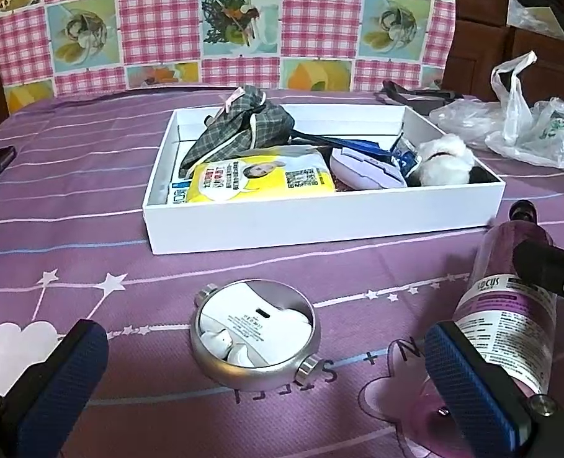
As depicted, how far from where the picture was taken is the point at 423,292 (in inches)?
8.84

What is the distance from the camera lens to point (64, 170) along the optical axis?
35.2 cm

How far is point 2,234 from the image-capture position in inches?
10.18

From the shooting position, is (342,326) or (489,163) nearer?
(342,326)

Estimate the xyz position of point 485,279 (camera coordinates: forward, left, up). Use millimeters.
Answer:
(164, -98, -25)

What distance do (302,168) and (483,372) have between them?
0.671ft

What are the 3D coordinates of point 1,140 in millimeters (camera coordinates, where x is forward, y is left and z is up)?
(438, 412, 127)

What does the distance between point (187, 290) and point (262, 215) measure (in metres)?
0.066

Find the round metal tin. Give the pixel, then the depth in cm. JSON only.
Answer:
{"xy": [255, 339], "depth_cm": 17.2}

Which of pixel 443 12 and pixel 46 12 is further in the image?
pixel 443 12

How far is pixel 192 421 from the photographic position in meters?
0.154

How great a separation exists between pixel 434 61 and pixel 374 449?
2.063ft

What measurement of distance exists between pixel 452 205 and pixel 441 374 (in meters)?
0.190

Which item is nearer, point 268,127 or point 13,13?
point 268,127

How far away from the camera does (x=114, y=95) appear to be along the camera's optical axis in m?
0.535

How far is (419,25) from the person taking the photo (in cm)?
53.5

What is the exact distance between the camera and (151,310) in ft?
0.681

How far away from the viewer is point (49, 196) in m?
0.308
